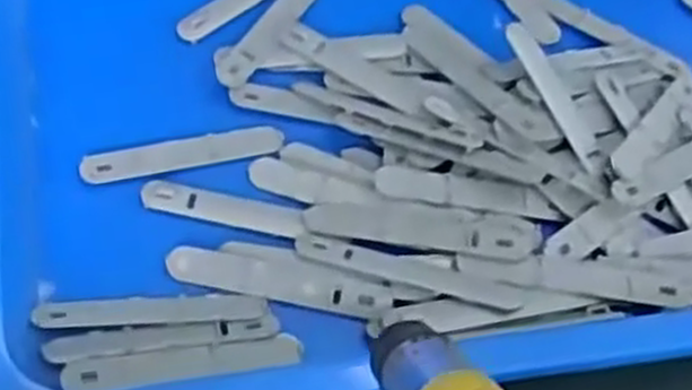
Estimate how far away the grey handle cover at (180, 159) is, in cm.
41.3
